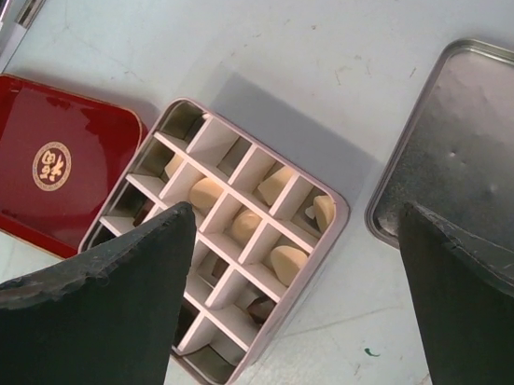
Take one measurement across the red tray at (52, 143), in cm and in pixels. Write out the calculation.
Physical size ≈ 16.9 cm
Edges: (10, 233), (72, 95)
Apparent size = sqrt((72 - 10)^2 + (233 - 95)^2) = 151 px
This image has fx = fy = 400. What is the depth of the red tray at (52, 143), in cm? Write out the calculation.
Distance = focal length * physical size / apparent size = 400 * 16.9 / 151 = 44.8 cm
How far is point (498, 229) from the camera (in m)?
0.316
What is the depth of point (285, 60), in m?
0.390
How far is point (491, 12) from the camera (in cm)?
34.1
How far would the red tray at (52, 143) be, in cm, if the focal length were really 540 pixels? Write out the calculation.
Distance = focal length * physical size / apparent size = 540 * 16.9 / 151 = 60.4 cm
